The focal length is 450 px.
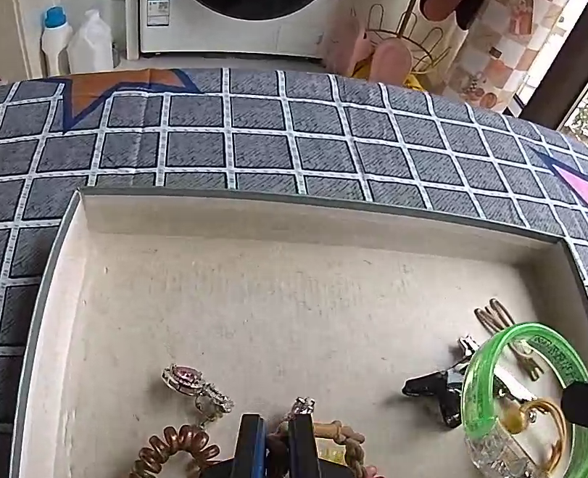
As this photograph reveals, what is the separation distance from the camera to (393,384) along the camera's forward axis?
20.7 centimetres

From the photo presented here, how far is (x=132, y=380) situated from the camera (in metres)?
0.185

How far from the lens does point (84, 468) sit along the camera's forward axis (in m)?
0.156

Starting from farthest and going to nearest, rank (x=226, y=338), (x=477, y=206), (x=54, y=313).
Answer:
1. (x=477, y=206)
2. (x=226, y=338)
3. (x=54, y=313)

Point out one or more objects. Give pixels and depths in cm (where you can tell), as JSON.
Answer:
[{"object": "tray", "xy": [418, 222], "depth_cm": 24.4}, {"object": "pink-stone brooch", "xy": [191, 378], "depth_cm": 17.8}, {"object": "coiled brown hair tie", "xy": [157, 469]}]

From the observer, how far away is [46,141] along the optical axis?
270mm

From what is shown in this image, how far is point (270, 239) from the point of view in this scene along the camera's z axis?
9.66 inches

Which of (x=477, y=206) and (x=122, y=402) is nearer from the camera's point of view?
(x=122, y=402)

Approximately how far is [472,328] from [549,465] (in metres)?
0.090

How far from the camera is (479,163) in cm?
34.1

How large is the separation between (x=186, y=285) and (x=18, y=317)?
0.297 ft

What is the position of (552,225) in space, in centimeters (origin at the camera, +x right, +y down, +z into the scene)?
(20.5, -1.8, 31.5)

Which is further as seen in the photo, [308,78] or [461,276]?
[308,78]

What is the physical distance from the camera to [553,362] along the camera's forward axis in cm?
17.4

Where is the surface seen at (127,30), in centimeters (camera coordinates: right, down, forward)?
(-49.9, -66.4, 121.6)

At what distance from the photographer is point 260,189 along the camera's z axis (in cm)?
27.2

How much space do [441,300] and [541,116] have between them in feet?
3.682

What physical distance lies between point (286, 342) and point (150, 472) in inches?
3.51
